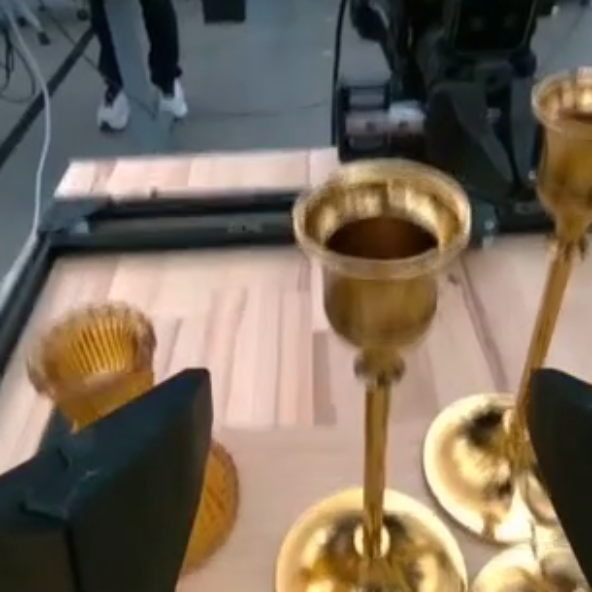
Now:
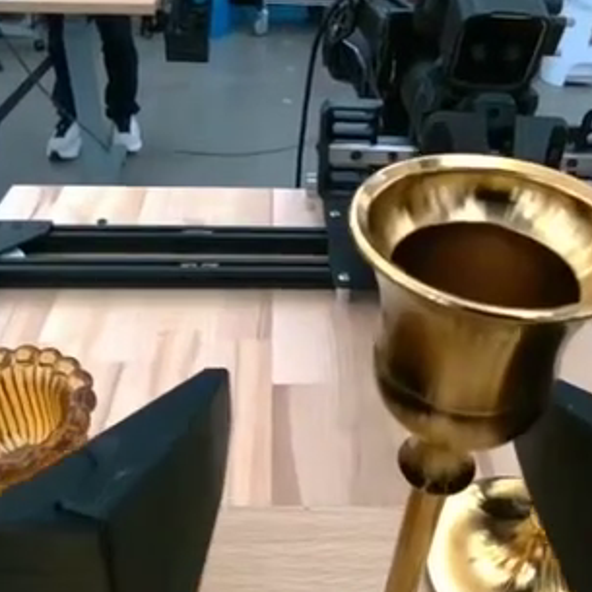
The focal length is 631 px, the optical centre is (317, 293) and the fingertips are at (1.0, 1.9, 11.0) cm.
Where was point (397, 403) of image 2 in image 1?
[341, 334]
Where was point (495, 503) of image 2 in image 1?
[475, 415]
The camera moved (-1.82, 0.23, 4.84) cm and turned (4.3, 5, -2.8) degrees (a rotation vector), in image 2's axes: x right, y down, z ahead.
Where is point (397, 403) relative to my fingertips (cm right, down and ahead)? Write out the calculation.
Same point in image 1: (341, 334)
Lens distortion: small
Corrected for the turn = (341, 334) rotated by (-4.3, -5, 2.8) degrees = (283, 382)
Shift in x = 283 − 397 = -114 px
Pixels from centre = 283 − 317 = -34 px
Depth = (focal length × move right − pixels from centre × move ahead) ÷ shift = (631 × (-1.82) − (-34) × 4.84) ÷ (-114) = (-1148.42 − (-164.56)) ÷ (-114) = -983.86 ÷ (-114) = 8.6 cm
Right of the camera = (x − centre x) × depth ÷ focal length = (397 − 317) × 8.6 ÷ 631 = 1.1 cm
Down from the camera = (y − centre y) × depth ÷ focal length = (403 − 293) × 8.6 ÷ 631 = 1.5 cm
Offset = (right, down, depth) − fingertips = (1.1, 1.5, 8.6) − (1.0, 1.9, 11.0) = (0.1, -0.4, -2.4) cm
Between the fingers? maybe
